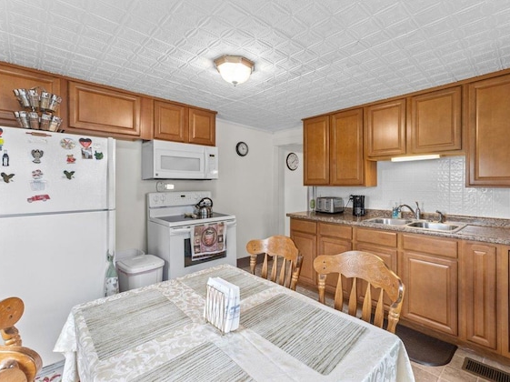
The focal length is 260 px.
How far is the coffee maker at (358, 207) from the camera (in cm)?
318.8
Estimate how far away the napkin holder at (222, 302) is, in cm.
101.5
